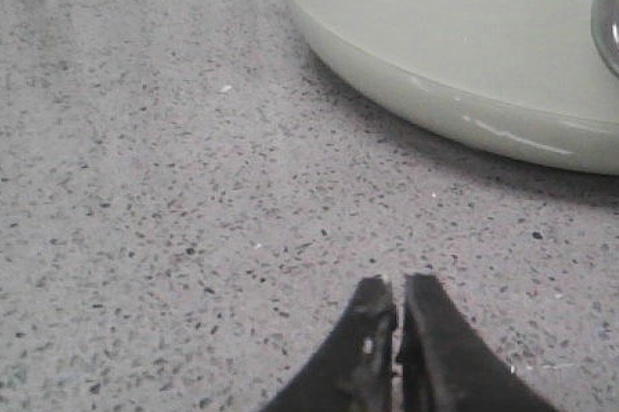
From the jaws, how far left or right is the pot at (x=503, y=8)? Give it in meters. 0.03 m to the right to line up with the pot at (x=503, y=8).
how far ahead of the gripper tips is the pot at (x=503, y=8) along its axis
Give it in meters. 0.09 m or so.
